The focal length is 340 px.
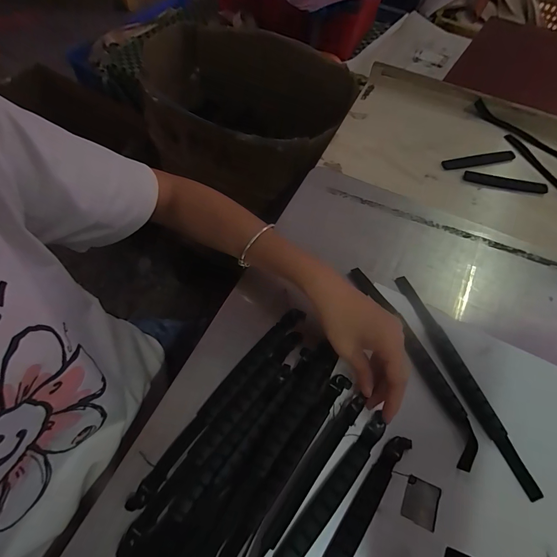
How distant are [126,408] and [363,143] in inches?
19.36

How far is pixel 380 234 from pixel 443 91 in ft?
1.055

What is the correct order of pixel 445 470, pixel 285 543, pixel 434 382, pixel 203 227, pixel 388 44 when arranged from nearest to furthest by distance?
pixel 285 543
pixel 445 470
pixel 434 382
pixel 203 227
pixel 388 44

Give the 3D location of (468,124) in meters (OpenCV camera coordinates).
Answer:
(0.308, -0.249, 0.544)

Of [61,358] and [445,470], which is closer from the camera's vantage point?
[61,358]

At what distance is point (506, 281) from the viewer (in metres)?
0.411

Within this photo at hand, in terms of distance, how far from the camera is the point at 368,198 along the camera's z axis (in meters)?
0.465

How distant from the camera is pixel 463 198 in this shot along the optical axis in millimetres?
472

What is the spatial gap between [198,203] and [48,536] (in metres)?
0.351

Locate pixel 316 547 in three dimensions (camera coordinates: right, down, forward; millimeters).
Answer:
(30, 215, 268)

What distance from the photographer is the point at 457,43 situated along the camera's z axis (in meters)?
1.138

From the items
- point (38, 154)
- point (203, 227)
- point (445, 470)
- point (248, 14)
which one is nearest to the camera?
point (38, 154)

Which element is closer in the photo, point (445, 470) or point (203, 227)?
point (445, 470)

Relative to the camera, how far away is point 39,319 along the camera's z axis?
25.0 cm

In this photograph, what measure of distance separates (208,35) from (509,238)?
2.098 feet

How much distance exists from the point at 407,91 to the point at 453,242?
0.310m

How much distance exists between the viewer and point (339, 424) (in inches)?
12.41

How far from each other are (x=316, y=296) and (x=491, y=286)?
0.801 feet

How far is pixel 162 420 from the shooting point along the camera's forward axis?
330mm

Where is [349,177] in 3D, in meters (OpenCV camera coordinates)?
(0.103, -0.146, 0.487)

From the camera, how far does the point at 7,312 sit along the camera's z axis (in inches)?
8.79

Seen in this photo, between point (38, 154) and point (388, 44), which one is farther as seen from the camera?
point (388, 44)

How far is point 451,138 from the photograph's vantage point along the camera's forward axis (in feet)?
1.709
